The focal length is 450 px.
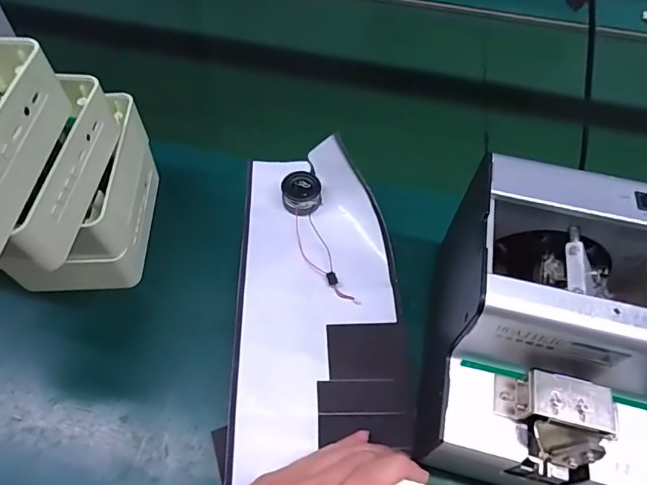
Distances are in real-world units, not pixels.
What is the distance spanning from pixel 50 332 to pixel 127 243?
3.95 inches

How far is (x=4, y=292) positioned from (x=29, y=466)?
5.45 inches

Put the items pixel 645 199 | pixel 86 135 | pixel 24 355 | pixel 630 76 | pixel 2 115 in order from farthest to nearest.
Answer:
1. pixel 630 76
2. pixel 24 355
3. pixel 86 135
4. pixel 645 199
5. pixel 2 115

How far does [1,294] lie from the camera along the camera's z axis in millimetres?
363

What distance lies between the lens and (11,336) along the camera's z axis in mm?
354

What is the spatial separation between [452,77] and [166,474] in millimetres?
567

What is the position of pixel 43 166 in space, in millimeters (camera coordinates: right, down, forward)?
(-177, -48, 282)

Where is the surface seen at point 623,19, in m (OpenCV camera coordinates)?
(0.458, -0.341, 0.691)

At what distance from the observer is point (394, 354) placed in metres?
0.367

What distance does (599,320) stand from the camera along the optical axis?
241mm

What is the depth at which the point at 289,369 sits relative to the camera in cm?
35.3

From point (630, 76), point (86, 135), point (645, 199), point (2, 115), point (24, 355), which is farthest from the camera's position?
point (630, 76)

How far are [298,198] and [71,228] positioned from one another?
0.206 meters

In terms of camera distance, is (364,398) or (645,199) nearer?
(645,199)

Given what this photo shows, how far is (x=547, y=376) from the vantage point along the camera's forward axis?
0.875 ft

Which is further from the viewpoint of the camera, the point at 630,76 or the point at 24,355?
the point at 630,76

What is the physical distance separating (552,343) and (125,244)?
31.4cm

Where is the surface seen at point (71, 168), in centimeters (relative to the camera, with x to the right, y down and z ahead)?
(-17.0, -5.0, 30.1)

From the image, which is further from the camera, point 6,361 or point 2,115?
point 6,361

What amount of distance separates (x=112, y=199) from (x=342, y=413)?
0.238m

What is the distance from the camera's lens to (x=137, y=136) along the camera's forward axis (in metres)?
0.393

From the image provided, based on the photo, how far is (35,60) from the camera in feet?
0.888

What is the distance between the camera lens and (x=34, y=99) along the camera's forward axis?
0.271 m
